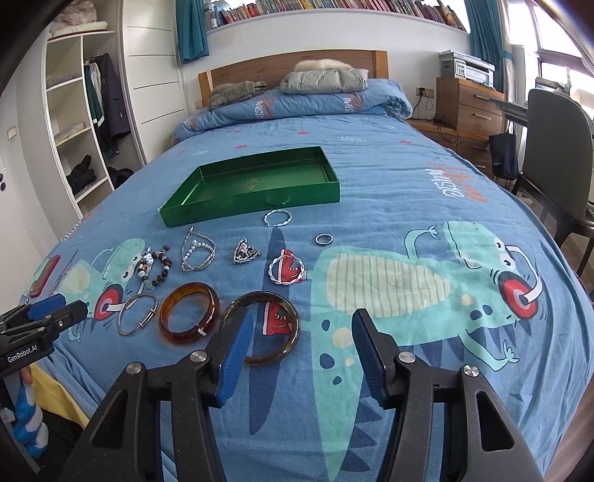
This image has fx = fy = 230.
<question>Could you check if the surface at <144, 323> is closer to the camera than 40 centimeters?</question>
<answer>Yes.</answer>
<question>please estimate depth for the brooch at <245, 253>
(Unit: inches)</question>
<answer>The camera is 11 inches from the brooch at <245, 253>.</answer>
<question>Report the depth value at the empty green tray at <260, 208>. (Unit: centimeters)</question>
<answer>The empty green tray at <260, 208> sits about 34 centimeters away.</answer>
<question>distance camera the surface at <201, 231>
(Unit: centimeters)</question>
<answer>Looks like 33 centimeters.</answer>
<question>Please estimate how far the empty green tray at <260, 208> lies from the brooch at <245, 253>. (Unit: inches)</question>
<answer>About 4 inches, straight-line.</answer>
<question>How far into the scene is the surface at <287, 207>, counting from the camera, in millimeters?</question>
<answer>The camera is 344 millimeters from the surface at <287, 207>.</answer>
